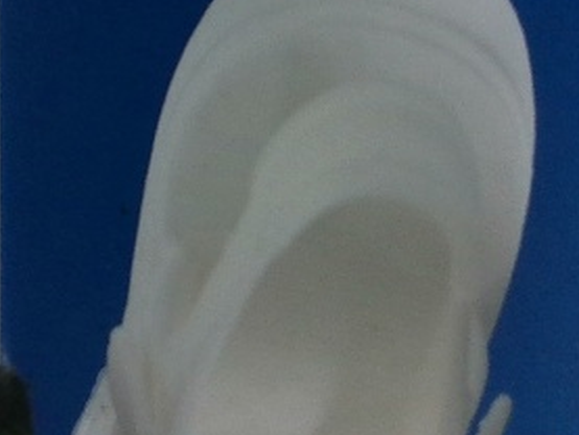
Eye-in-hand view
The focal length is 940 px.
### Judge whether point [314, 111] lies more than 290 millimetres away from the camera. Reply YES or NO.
NO.

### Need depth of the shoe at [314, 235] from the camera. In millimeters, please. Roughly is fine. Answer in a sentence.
It's about 132 millimetres away.

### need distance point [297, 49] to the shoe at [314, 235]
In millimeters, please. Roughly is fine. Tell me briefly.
Looks like 26 millimetres.

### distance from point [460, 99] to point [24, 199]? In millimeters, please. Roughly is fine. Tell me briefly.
65 millimetres

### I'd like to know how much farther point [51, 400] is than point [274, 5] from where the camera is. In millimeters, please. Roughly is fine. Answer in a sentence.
I'd say 26 millimetres.

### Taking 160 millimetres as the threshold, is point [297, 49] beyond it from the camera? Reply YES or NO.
NO.

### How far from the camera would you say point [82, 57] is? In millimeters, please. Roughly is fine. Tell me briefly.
130 millimetres, roughly.

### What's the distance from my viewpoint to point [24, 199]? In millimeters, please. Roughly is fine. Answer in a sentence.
It's 138 millimetres away.

